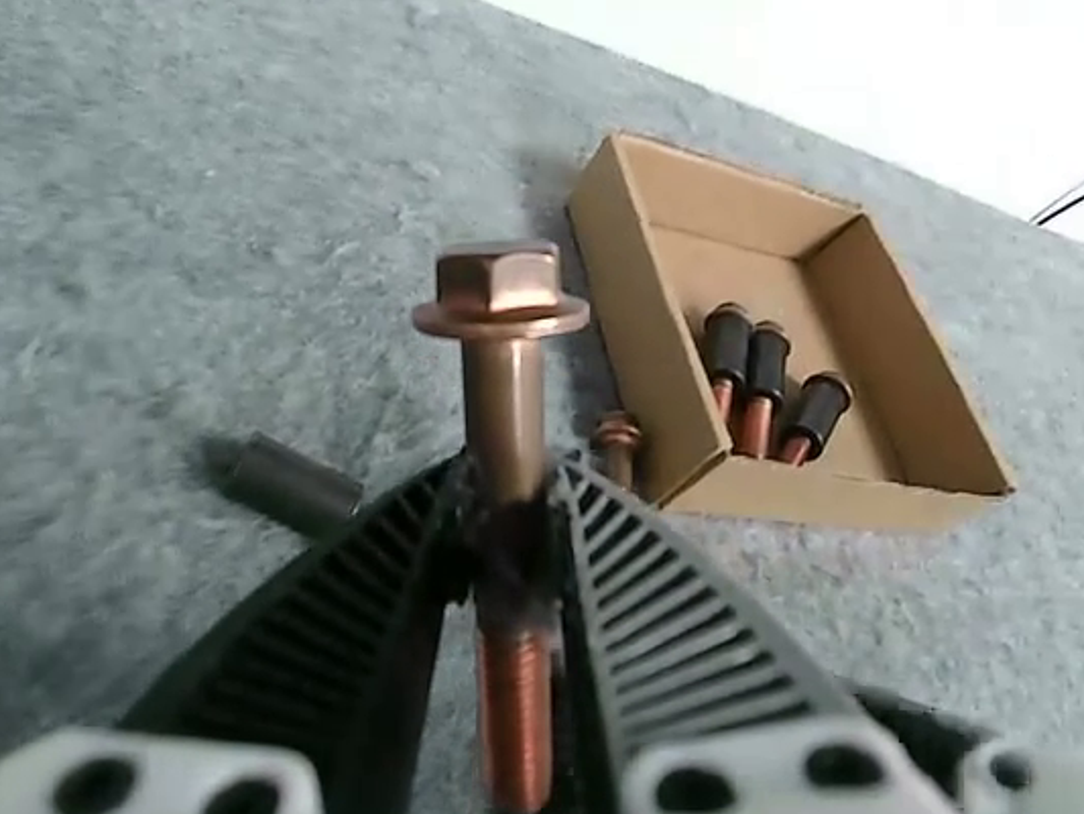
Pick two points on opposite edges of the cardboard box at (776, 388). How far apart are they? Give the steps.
Actual size ≈ 17.7 cm
Opposite edges: (642, 136), (850, 526)
Size in the image = √((850 - 642)² + (526 - 136)²) = 442 px
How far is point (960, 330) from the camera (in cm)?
51.1
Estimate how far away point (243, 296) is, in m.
0.291
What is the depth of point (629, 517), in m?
0.107
